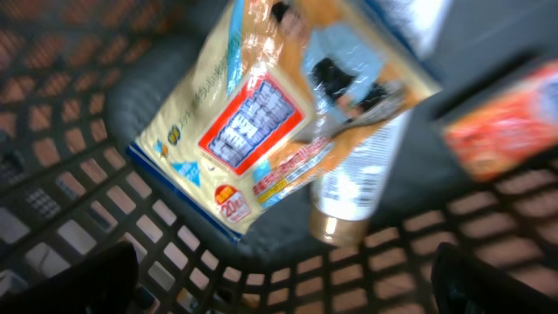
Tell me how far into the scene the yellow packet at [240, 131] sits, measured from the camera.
7.6in
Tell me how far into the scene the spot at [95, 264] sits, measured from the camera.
2.9in
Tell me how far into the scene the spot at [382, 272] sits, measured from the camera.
8.5in
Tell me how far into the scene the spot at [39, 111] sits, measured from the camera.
7.1in
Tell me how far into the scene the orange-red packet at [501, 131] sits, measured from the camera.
7.2in
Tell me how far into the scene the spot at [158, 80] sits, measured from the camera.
9.2in
